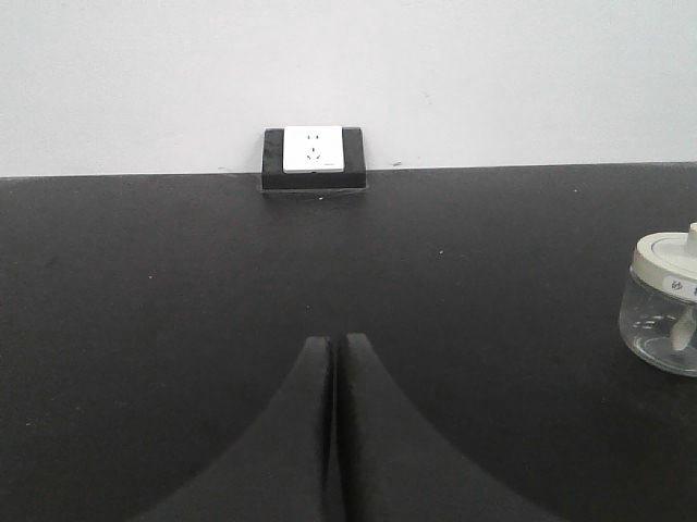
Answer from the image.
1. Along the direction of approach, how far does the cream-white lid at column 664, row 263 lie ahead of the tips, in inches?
8.5 in
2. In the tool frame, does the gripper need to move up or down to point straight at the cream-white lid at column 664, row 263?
down
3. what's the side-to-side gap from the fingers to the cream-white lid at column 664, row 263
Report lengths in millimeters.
218 mm to the right
